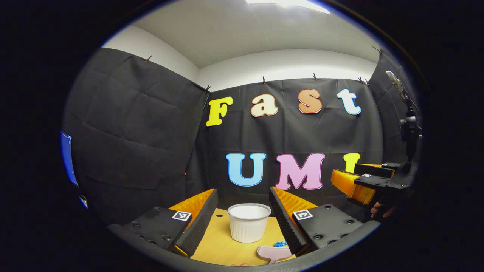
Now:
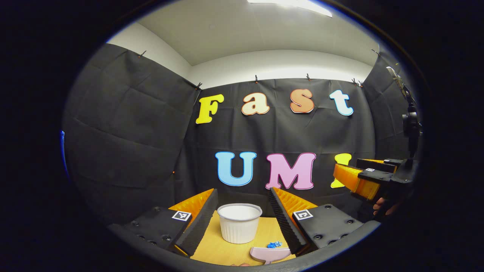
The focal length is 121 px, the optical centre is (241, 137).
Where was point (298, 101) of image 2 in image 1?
[306, 102]
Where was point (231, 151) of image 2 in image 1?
[241, 152]
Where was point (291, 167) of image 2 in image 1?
[300, 167]
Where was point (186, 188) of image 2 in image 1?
[197, 188]
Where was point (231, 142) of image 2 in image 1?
[241, 144]
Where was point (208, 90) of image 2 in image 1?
[217, 93]
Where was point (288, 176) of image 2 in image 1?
[297, 176]
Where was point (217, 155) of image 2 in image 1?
[227, 156]
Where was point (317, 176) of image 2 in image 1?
[326, 176]
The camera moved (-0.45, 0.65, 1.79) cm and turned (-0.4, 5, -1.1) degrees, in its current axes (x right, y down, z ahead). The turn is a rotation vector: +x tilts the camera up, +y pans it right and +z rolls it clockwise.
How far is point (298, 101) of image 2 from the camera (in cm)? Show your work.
Same point in image 1: (306, 102)
Lens distortion: too large to triangulate
Depth ~ 83.1 cm
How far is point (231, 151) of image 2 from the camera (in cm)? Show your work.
Same point in image 1: (241, 152)
Lens distortion: small
Corrected for the turn = (241, 152) rotated by (0.4, -5, 1.1) degrees = (230, 151)
Shift in x = 230 - 231 = -1 px, too small to triangulate
Depth ~ 88.3 cm
